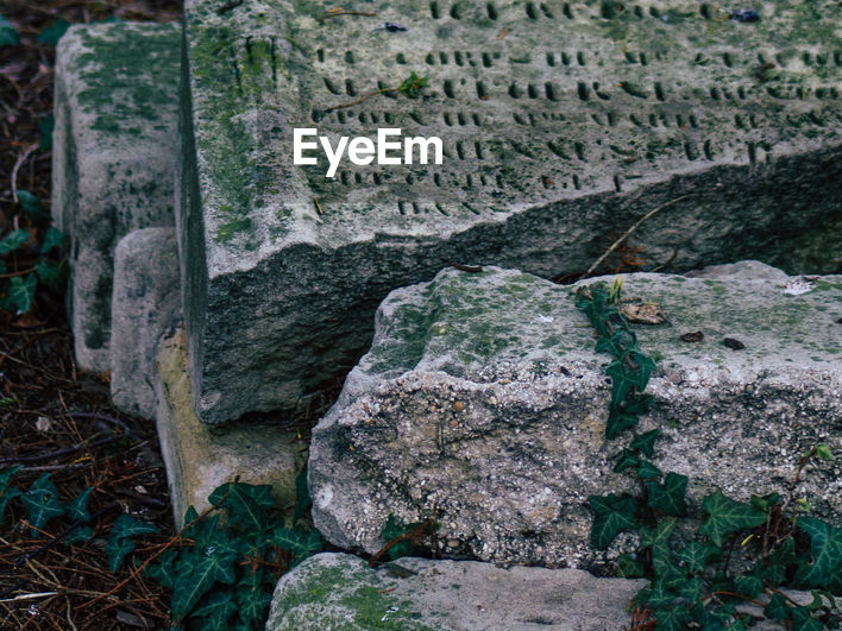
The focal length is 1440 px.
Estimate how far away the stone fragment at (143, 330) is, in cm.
279.1
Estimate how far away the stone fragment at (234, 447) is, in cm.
247.7
